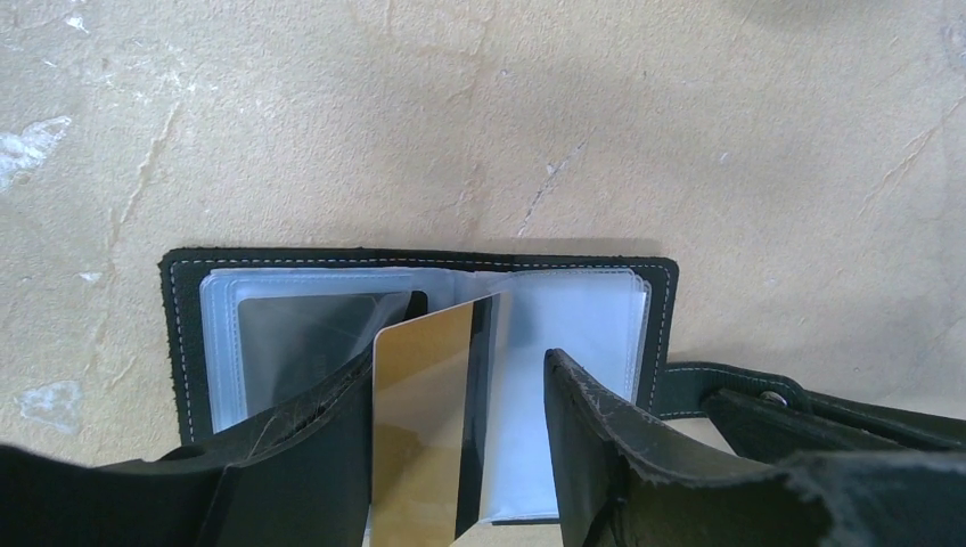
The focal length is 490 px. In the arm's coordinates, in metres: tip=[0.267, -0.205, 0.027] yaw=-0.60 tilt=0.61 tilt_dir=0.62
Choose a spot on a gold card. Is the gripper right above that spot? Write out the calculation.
Gold card: at (422, 433)
Spot straight below the gripper: (464, 361)
Gap right in the image ≈ -0.015 m
Gap up in the image ≈ -0.012 m
Image right, in the arm's axes = (cos(yaw), sin(yaw)) = (cos(-0.60), sin(-0.60)) = (0.825, -0.565)
Image up, in the arm's axes = (-sin(yaw), cos(yaw)) = (0.565, 0.825)
Move = gap right * image right + gap up * image up = -0.015 * (0.825, -0.565) + (-0.012) * (0.565, 0.825) = (-0.019, -0.001) m
Goal = tip + move = (0.267, -0.205) + (-0.019, -0.001) = (0.248, -0.206) m
Length of the move = sqrt((-0.019)^2 + (-0.001)^2) = 0.019 m
Lined up (within 0.02 m)? 0.019 < 0.02, so yes
